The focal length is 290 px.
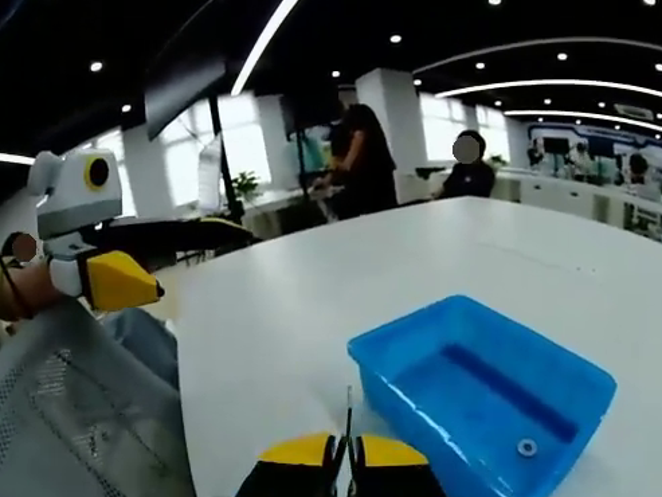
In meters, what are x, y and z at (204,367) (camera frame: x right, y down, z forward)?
(-0.144, 0.127, 0.275)

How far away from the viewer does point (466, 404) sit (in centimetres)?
17.3

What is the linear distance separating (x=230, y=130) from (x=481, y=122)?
16.586 feet

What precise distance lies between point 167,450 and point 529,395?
12.01 inches

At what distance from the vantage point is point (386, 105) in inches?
140.17

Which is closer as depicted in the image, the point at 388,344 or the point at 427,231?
the point at 388,344

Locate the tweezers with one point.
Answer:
(348, 417)

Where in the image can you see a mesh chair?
(44, 452)

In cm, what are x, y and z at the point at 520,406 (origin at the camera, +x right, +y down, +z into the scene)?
(14.5, 11.3, 15.5)

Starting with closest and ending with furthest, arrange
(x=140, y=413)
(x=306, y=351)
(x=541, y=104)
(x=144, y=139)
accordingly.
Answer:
(x=140, y=413) → (x=306, y=351) → (x=144, y=139) → (x=541, y=104)

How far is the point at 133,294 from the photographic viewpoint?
0.115 metres

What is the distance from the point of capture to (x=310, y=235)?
77.4cm

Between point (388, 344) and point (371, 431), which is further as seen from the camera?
point (388, 344)

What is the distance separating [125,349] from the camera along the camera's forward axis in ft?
0.690

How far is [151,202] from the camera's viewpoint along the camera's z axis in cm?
352.7

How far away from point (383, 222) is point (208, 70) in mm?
687

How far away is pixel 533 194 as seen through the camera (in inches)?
81.79

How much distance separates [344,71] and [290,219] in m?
2.759

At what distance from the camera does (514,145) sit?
5573mm
